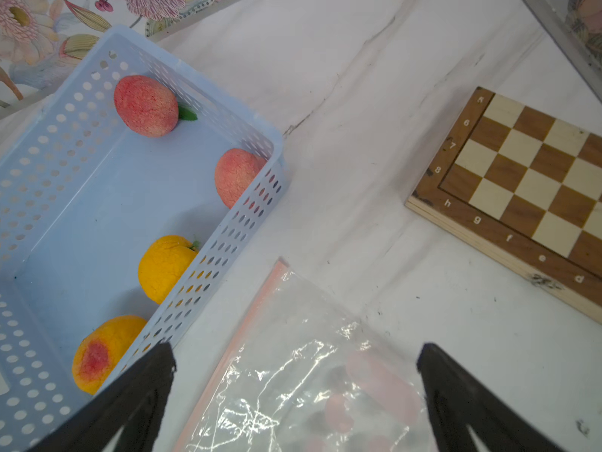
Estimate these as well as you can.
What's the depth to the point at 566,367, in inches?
around 8.5 in
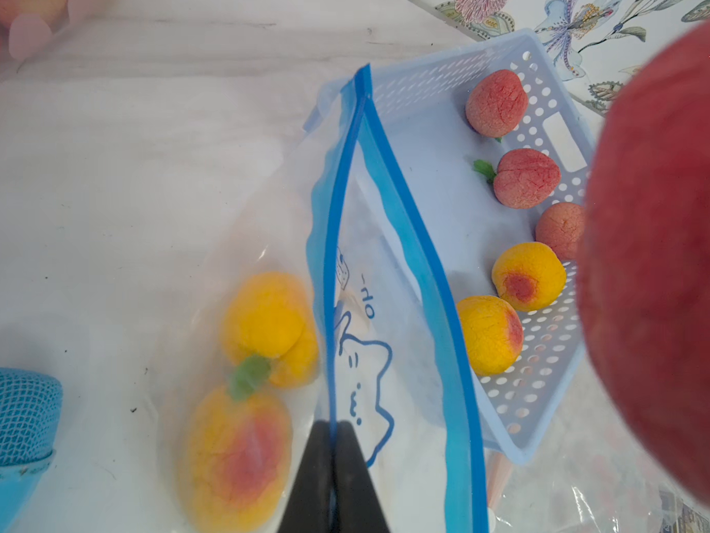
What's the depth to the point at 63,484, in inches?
around 6.5 in
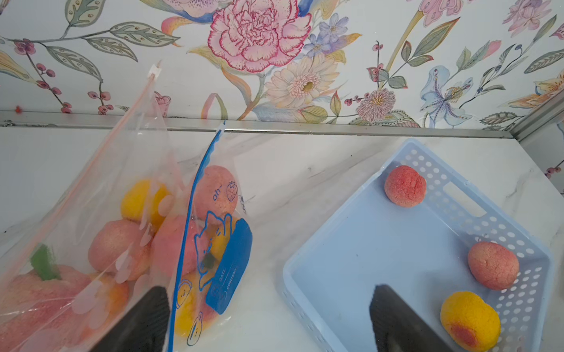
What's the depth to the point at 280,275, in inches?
around 14.8 in
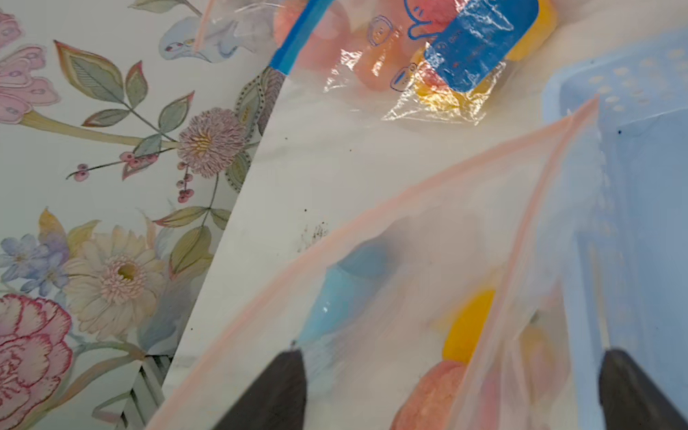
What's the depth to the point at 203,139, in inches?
around 26.5 in
